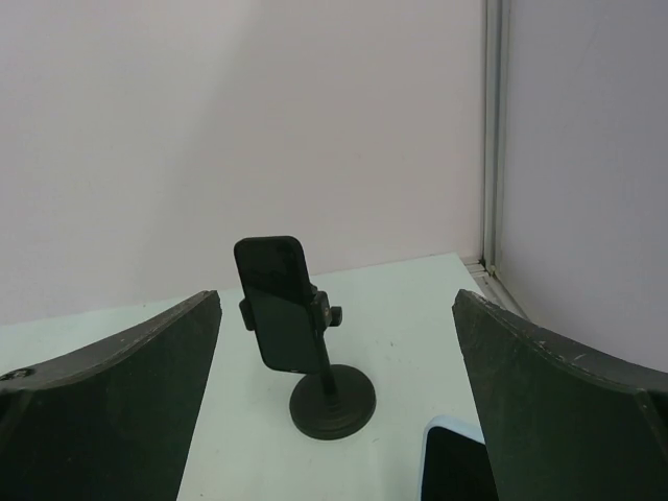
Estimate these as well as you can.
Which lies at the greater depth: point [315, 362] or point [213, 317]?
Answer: point [315, 362]
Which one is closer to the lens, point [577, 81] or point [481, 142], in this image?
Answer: point [577, 81]
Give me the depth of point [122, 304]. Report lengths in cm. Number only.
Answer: 83.0
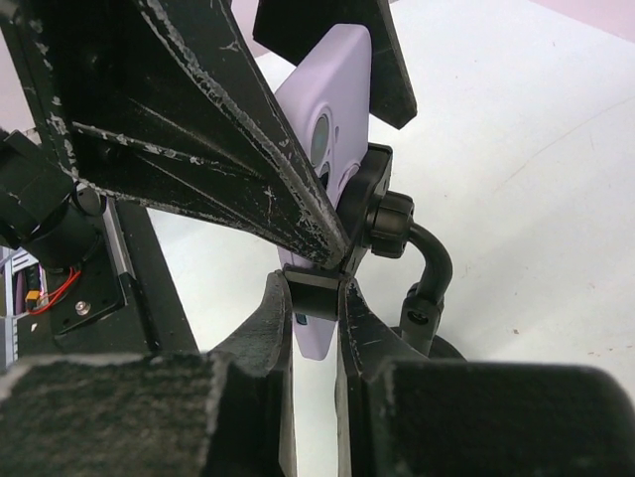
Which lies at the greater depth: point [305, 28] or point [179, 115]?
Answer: point [305, 28]
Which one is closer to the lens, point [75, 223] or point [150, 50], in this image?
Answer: point [150, 50]
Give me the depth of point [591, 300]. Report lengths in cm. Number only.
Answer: 33.7
